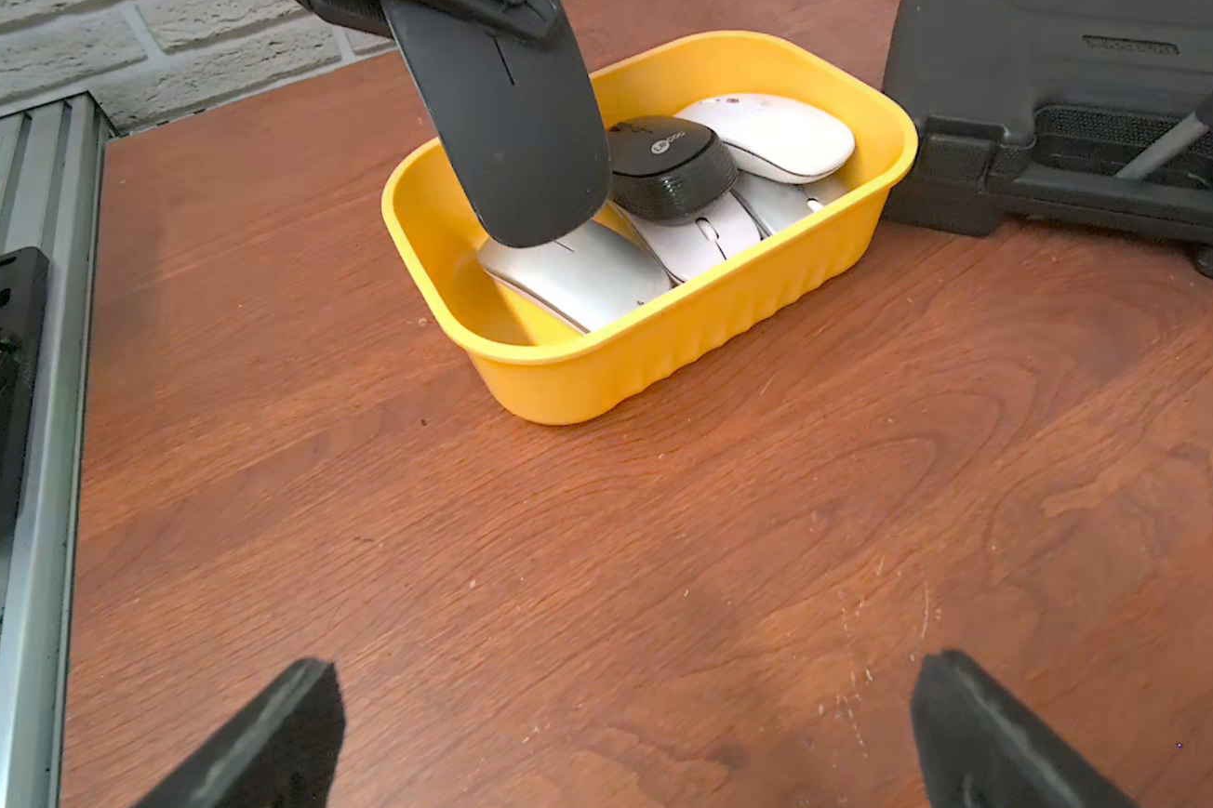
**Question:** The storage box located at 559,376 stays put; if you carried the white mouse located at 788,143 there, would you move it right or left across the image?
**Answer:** left

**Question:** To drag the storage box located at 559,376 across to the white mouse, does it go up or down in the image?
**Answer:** up

